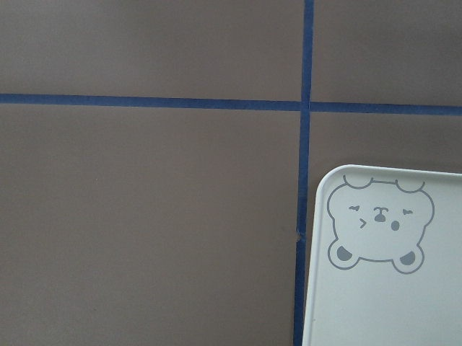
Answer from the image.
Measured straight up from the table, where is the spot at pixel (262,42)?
0.0 cm.
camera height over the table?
34.8 cm.
